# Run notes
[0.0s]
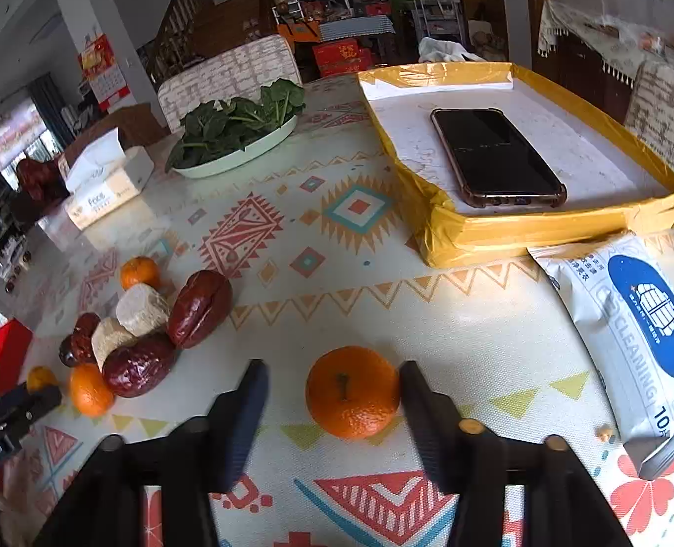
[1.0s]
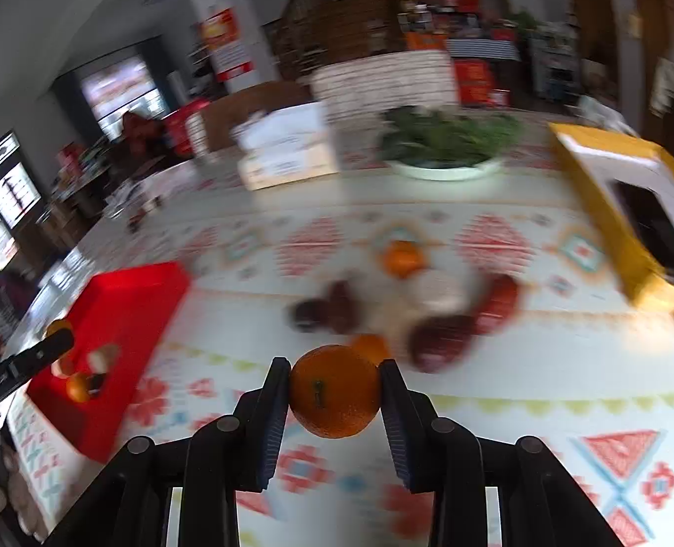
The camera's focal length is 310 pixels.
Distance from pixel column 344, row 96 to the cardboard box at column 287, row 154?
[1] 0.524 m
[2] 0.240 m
1
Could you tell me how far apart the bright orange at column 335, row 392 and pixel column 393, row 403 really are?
0.021 m.
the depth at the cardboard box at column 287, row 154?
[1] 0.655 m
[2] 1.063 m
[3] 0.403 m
3
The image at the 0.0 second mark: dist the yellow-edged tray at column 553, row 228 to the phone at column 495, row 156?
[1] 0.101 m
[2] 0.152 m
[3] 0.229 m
1
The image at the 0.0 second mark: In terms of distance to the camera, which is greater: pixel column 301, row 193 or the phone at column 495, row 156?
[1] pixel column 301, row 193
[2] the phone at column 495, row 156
1
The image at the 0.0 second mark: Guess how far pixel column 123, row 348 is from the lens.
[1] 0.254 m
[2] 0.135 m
2
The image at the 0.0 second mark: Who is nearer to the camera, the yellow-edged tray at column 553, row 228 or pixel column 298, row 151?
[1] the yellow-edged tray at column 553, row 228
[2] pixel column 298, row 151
1
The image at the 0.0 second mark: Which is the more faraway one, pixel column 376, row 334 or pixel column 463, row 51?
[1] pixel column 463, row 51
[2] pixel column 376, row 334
1
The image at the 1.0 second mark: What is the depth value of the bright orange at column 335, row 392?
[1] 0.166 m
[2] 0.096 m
2
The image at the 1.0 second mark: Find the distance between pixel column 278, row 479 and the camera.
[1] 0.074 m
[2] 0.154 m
2
